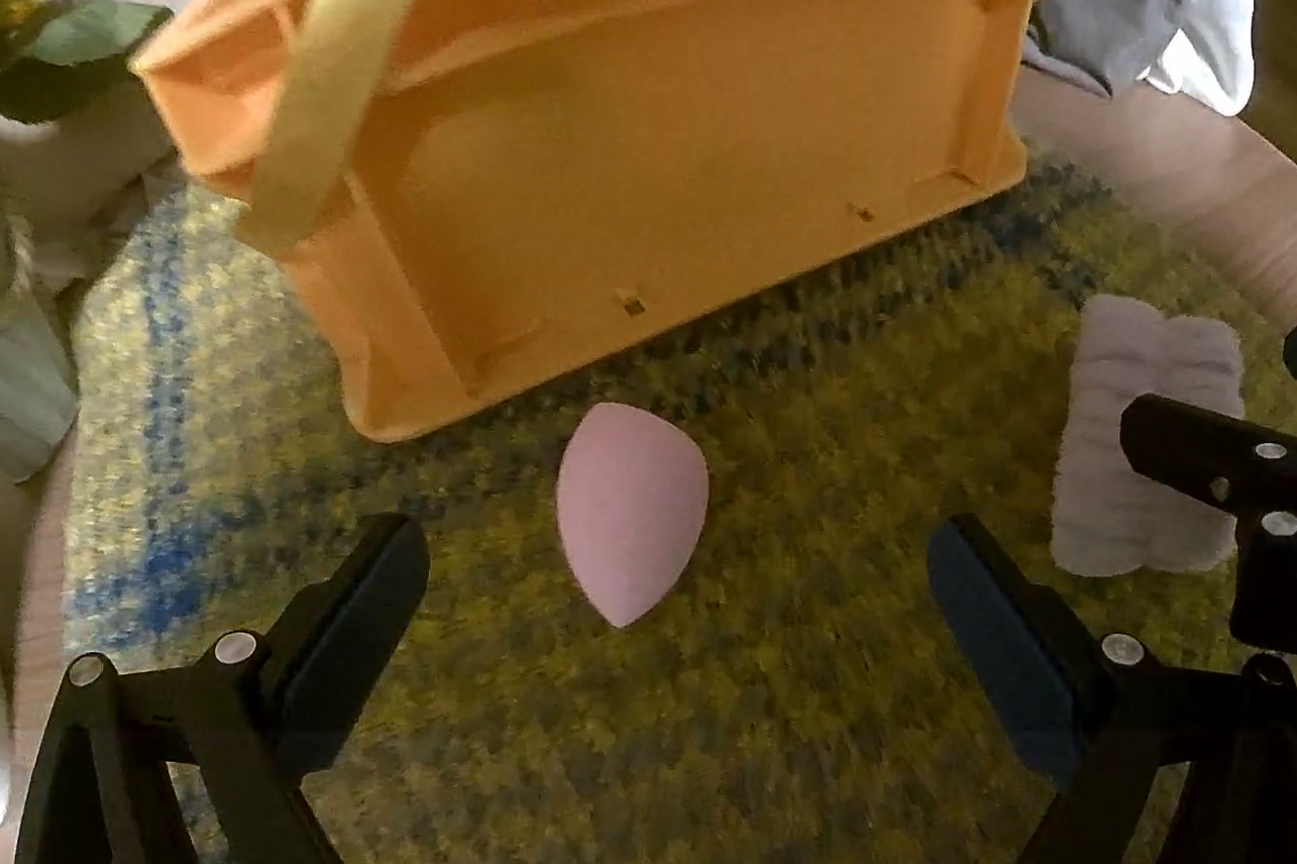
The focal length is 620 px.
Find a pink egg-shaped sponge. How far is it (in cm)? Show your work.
Location: (635, 483)
Edges: (584, 591), (668, 423)
Size in the image = sqrt((668 - 584)^2 + (591 - 423)^2) = 188 px
Actual size: about 4.5 cm
Distance = focal length * actual size / size in the image = 620 * 4.5 / 188 = 14.8 cm
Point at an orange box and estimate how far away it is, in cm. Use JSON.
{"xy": [775, 83], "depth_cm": 16.5}
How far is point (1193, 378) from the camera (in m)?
0.124
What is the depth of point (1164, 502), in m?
0.115
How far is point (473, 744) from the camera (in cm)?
12.5
